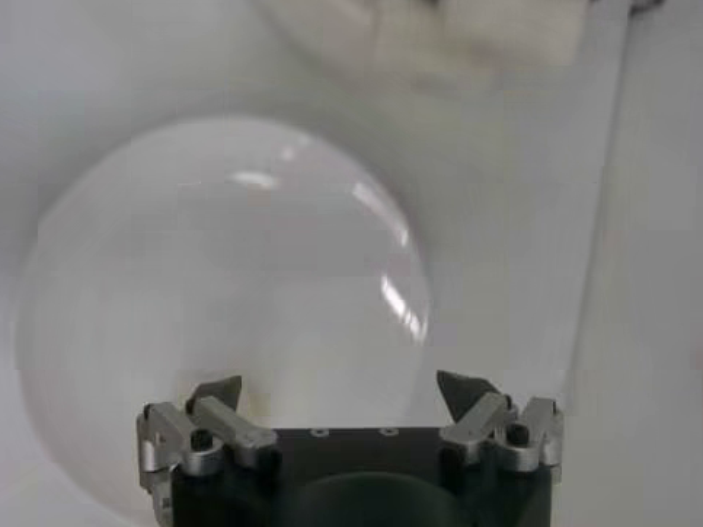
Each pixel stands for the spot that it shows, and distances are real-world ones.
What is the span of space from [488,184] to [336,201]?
16.2 cm

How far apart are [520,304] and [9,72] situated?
1.535 ft

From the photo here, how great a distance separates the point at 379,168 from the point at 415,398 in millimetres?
208

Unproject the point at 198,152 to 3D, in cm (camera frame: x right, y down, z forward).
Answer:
(-11.1, -8.0, 34.1)

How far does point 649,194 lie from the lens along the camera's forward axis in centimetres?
48.4

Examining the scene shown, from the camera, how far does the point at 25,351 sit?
30.7 cm

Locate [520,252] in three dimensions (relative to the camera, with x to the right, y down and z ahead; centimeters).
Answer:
(16.5, -1.0, 48.3)

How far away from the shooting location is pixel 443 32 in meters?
0.274

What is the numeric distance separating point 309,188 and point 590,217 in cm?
31.3

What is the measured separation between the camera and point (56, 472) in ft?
1.076

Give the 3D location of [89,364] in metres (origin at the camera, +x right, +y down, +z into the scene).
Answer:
(-0.188, 0.072, 0.329)

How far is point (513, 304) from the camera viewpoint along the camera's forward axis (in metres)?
0.482

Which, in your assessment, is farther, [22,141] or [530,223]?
[530,223]

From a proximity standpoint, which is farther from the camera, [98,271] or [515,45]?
[98,271]

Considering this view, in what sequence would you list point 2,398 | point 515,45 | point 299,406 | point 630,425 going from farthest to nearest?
point 630,425
point 299,406
point 2,398
point 515,45

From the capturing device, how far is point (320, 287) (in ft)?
1.305

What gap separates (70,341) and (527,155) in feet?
1.419

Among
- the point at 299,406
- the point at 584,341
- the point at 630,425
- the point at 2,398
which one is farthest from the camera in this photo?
the point at 584,341

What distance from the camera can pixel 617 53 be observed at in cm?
52.1

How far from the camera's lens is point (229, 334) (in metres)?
0.370

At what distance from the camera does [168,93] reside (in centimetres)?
35.1

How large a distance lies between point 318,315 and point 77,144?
0.723 feet
